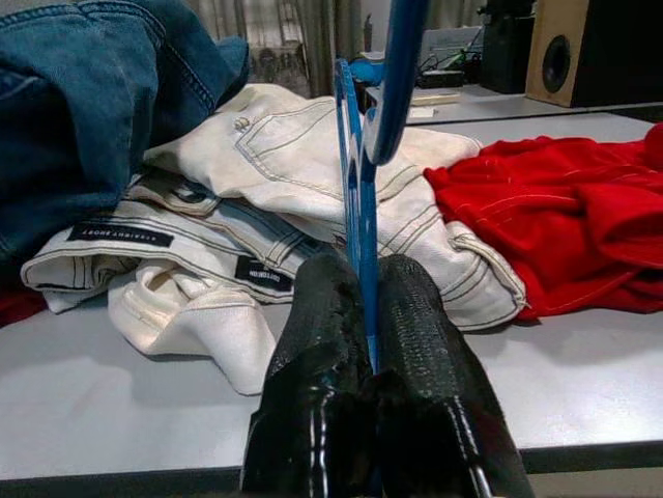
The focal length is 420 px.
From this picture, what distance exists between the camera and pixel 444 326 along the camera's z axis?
0.224 feet

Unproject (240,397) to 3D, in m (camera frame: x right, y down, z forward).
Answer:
(-0.044, 0.071, 0.198)

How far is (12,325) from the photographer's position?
0.886 ft

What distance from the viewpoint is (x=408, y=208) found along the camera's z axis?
0.807 feet

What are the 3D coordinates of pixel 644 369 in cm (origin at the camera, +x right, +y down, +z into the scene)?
(14.6, 5.8, 19.9)

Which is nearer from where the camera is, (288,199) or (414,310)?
(414,310)

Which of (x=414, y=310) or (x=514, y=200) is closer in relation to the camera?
(x=414, y=310)

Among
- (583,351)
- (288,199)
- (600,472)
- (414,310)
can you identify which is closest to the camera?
(414,310)

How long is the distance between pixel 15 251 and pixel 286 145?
0.645ft

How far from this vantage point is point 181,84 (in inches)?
13.21

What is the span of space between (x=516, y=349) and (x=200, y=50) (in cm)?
32.4

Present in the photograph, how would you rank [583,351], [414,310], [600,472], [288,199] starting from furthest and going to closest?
[288,199] > [583,351] > [600,472] > [414,310]

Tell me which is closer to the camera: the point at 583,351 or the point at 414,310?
the point at 414,310

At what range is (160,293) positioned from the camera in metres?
0.24

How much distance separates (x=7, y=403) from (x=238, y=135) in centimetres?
22.4

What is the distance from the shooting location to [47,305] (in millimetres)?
286

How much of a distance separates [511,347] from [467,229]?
6.9 centimetres

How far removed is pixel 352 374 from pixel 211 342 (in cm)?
16.0

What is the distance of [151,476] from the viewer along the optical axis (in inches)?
6.63

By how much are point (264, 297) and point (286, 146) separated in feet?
0.45

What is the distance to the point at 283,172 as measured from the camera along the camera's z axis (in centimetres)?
31.2

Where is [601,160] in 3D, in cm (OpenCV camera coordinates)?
(16.7, -5.4, 26.3)

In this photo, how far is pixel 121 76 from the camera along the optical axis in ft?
0.76
